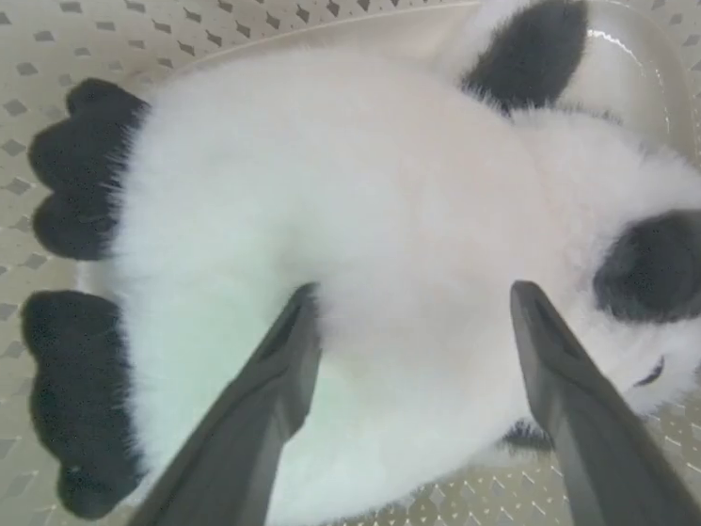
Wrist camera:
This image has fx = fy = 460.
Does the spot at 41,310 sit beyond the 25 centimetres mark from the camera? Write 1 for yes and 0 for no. 0
